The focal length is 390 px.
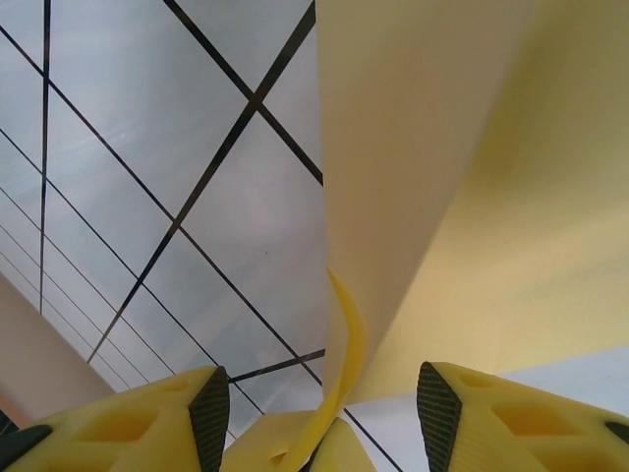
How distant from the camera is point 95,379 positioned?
60.7cm

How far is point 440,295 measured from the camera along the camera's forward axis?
13.2cm

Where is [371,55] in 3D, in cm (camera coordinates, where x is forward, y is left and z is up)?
(10.1, -1.5, 4.8)

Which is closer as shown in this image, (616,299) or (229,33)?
(616,299)

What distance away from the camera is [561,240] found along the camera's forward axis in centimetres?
10.2

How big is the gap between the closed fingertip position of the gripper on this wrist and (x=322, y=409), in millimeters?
36

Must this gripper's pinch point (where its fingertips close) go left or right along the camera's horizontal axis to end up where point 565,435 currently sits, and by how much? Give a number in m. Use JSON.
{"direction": "right", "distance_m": 0.037}

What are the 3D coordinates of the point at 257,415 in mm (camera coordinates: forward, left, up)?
(302, 45, -137)

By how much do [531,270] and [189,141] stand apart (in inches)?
5.37

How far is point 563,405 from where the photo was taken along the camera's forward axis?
67mm

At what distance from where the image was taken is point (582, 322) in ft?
0.364

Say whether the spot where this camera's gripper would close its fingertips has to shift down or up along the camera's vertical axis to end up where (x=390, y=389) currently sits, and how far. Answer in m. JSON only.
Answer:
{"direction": "down", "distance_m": 0.035}

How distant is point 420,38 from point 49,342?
0.698m

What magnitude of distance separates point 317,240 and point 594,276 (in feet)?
0.294

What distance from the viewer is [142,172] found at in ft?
0.650

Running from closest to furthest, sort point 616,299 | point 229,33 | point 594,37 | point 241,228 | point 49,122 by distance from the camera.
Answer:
point 594,37
point 616,299
point 229,33
point 241,228
point 49,122

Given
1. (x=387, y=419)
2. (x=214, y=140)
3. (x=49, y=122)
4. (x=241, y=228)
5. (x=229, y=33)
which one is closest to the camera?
(x=229, y=33)

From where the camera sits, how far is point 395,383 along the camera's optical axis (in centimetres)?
17.5

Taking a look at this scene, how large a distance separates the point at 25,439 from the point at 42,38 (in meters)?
0.193

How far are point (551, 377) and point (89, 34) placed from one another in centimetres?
21.9

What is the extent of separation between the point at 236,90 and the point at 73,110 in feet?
0.398

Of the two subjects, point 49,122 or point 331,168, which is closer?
point 331,168

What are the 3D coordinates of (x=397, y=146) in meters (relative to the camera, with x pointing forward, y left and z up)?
(0.110, -0.024, 0.027)

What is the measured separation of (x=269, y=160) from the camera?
144 mm

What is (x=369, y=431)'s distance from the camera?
0.712 ft

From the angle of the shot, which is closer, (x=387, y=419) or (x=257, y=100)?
(x=257, y=100)

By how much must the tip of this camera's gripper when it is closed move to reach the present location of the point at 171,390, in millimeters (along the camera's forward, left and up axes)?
(-18, 30, 5)
